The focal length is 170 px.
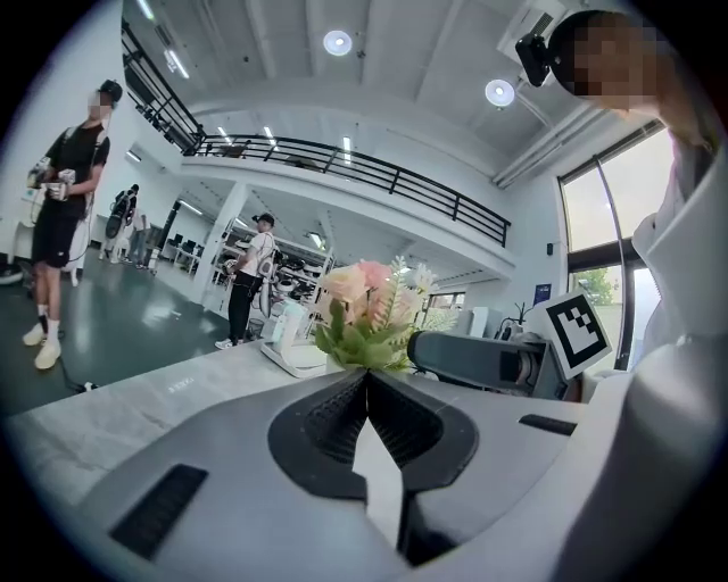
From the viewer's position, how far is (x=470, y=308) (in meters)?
3.799

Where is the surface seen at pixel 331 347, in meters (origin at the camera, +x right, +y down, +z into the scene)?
(-0.031, 0.056, 0.152)

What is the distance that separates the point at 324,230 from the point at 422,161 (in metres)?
2.808

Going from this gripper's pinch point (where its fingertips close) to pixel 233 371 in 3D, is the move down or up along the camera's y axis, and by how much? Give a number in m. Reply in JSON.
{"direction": "down", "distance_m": 0.186}

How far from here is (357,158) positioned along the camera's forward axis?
2997 mm

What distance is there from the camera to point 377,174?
9.858 ft

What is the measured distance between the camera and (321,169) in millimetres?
2948

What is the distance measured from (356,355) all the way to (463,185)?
4.397 meters

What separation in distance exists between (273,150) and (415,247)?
3.752 metres

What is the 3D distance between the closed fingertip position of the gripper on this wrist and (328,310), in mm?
76

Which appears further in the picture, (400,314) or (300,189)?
(300,189)

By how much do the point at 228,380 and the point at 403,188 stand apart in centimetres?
355.7

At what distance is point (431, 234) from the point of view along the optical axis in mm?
2732

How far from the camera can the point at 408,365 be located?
0.167 m

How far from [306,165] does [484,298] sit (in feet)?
15.514

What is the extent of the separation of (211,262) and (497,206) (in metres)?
5.951

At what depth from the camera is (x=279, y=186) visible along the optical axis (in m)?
2.614

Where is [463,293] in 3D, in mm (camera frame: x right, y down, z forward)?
(2682, 191, 4346)

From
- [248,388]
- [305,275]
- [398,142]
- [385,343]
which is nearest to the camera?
[385,343]

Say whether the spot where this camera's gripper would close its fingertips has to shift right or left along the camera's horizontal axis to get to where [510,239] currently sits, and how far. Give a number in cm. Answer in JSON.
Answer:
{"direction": "right", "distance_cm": 311.3}

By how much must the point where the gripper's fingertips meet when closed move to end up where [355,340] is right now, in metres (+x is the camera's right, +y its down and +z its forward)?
(-0.017, -0.007, 0.033)

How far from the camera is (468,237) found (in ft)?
8.879

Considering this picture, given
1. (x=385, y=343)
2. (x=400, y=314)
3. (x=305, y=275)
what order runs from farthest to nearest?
(x=305, y=275) > (x=400, y=314) > (x=385, y=343)

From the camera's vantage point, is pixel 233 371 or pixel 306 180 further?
pixel 306 180

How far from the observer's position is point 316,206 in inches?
116.65

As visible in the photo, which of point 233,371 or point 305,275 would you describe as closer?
point 233,371

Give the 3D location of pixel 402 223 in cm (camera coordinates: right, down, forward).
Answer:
(60.1, -105.3, 271.2)
